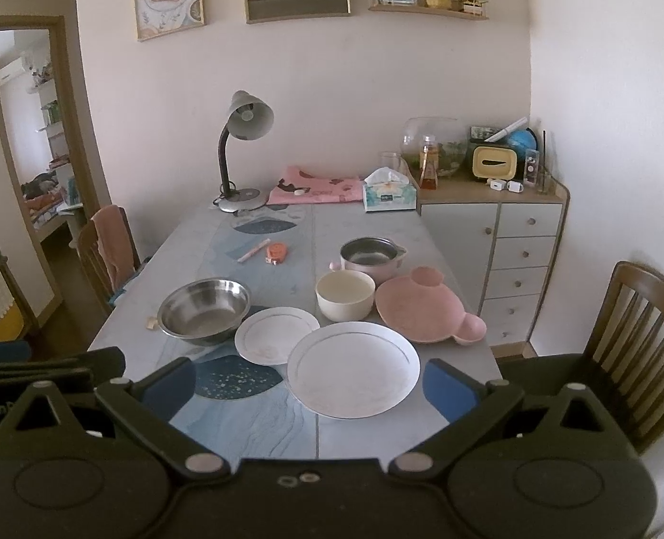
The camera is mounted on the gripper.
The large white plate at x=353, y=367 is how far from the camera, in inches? Depth: 22.6 inches.
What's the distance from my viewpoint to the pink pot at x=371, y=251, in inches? 31.5 inches or so.
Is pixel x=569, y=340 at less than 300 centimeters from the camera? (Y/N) Y
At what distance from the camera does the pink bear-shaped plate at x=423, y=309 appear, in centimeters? I'd say 68.6 centimeters.
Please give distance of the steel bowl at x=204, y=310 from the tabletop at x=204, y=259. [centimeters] About 24.4 centimeters, straight-line.
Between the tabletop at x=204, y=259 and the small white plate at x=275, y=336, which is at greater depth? The tabletop is the more distant one.
